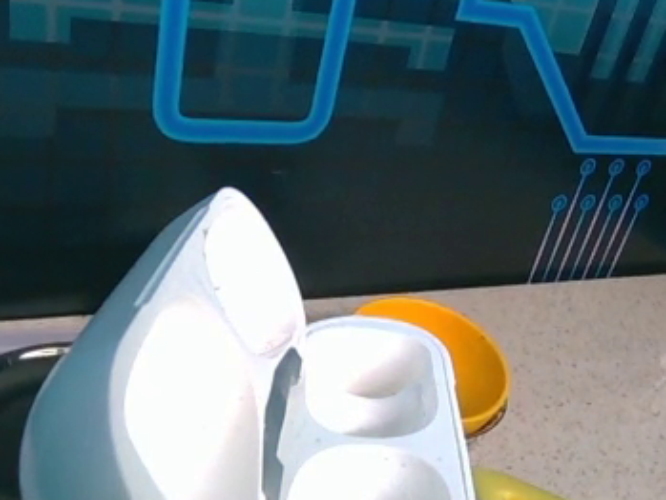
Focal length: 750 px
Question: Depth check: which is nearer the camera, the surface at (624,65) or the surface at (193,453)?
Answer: surface at (193,453)

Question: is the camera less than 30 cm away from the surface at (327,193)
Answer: No

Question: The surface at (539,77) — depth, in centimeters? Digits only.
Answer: 61.5

